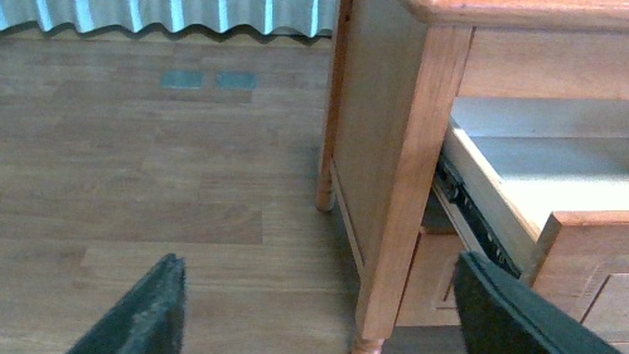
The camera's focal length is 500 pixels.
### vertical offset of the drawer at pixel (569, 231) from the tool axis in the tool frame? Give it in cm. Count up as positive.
-11.0

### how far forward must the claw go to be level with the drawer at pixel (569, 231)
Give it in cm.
15.9

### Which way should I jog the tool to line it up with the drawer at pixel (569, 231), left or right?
right

